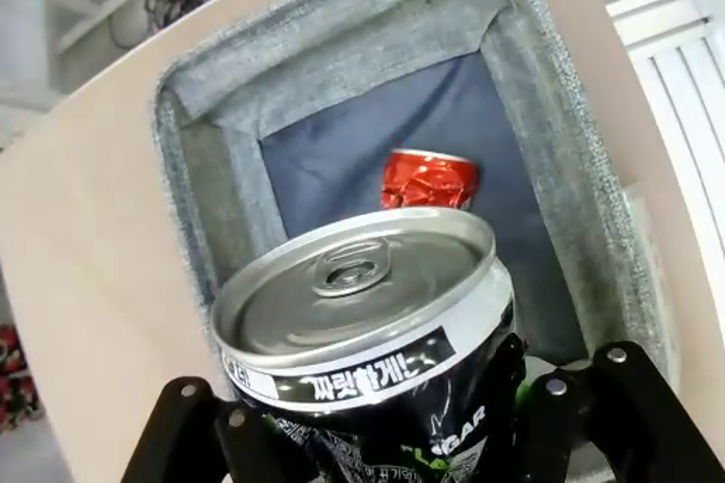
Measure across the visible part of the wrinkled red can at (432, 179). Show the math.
Actual size ≈ 5.3 cm
Edges: (382, 179), (479, 179)
Apparent size = 479 - 382 = 97 px
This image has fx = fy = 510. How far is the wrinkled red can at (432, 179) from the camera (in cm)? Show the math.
Depth = focal length * actual size / apparent size = 510 * 5.3 / 97 = 27.9 cm
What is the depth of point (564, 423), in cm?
9.2
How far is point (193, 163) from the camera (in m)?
0.29
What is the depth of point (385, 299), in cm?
10.8
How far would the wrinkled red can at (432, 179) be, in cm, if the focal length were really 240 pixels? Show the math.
Depth = focal length * actual size / apparent size = 240 * 5.3 / 97 = 13.1 cm
